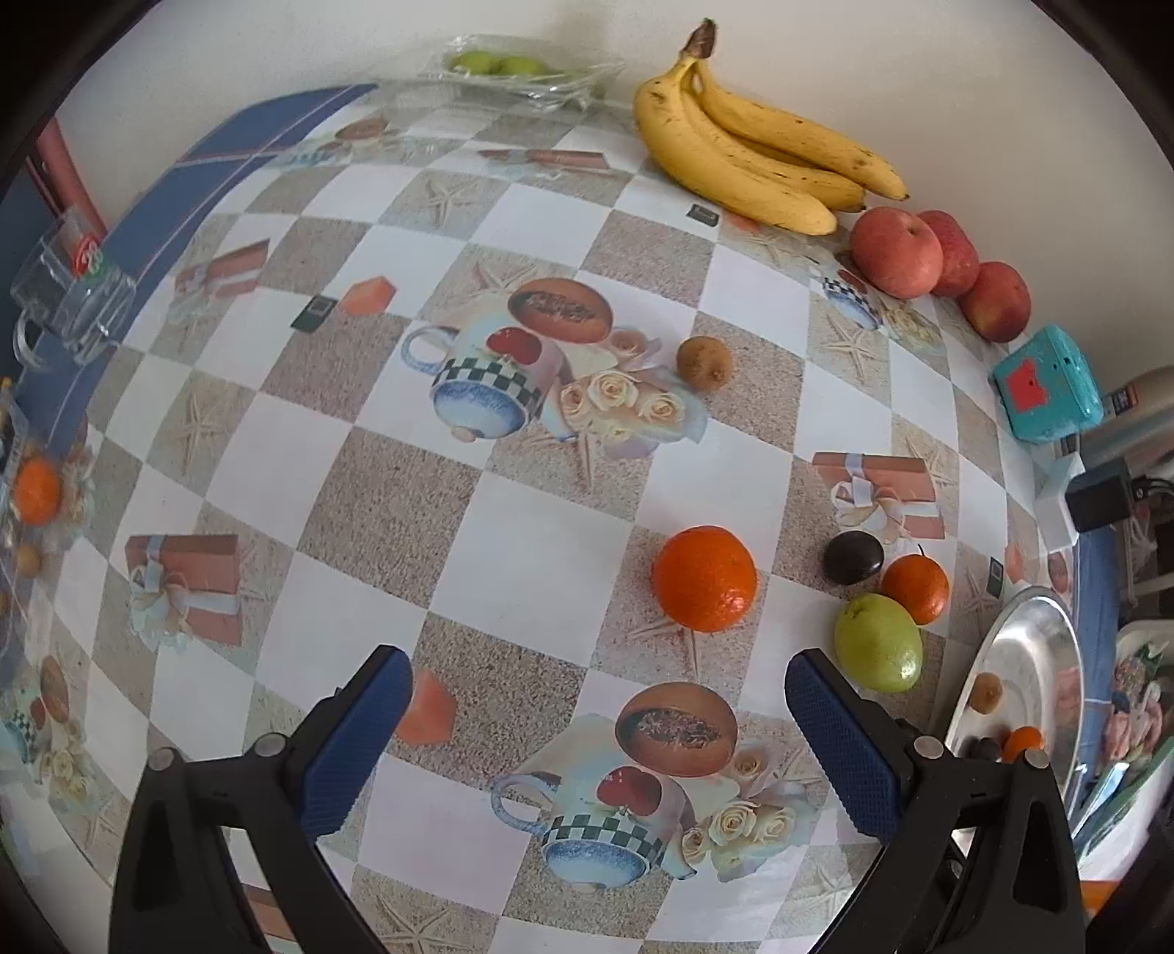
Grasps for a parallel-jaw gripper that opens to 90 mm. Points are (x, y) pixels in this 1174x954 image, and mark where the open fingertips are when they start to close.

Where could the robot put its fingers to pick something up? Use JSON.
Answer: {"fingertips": [[648, 371], [746, 375]]}

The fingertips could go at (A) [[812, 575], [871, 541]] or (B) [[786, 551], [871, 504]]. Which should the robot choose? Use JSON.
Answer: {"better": "A", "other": "slips"}

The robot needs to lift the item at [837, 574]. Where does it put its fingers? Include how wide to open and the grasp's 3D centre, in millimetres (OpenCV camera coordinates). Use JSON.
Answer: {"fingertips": [[833, 513], [854, 605]], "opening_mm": 45, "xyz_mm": [118, 20, 189]}

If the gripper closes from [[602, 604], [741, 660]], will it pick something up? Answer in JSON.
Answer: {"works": false, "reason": "slips"}

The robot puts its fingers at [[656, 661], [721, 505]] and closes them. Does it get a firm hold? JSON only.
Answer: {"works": true}

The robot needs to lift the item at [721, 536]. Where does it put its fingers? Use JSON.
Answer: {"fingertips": [[671, 509], [715, 657]]}

